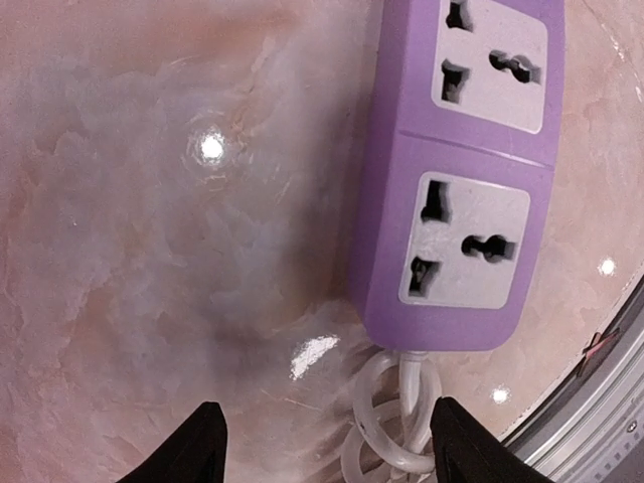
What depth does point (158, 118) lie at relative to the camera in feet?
0.327

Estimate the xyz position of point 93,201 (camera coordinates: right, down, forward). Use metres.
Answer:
(-0.078, -0.014, 0.103)

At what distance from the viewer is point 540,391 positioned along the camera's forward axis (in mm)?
142

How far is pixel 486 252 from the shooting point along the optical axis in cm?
9.1

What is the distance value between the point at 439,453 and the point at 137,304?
109 mm

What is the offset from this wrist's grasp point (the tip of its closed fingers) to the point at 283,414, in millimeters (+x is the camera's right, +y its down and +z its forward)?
(-17, 17, 35)

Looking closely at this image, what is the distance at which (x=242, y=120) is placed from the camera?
0.103m

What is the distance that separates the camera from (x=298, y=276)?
0.116 meters

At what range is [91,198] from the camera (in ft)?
0.338

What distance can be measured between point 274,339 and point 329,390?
3.1 centimetres

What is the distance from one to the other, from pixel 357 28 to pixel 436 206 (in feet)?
0.204

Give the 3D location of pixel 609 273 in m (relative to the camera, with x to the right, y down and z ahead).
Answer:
(0.135, 0.015, 0.130)

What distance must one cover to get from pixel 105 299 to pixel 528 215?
0.140 meters

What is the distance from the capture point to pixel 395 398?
0.132m

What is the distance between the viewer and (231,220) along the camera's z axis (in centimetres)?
11.0

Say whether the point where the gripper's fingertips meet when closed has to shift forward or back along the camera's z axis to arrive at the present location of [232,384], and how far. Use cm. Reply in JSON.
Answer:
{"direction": "forward", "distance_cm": 3.0}

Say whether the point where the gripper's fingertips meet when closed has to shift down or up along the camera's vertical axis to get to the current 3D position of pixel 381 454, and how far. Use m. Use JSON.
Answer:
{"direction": "down", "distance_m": 0.022}

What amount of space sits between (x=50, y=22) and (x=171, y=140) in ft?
0.239

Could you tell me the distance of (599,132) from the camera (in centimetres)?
11.3

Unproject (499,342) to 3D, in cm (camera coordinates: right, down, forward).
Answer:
(5.3, 3.0, 9.4)

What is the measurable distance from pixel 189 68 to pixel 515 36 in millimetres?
95

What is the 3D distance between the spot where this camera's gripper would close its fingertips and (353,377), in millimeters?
35

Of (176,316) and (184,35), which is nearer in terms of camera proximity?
(184,35)

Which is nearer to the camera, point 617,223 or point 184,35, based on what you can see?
point 184,35

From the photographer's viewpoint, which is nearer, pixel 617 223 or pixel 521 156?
pixel 521 156
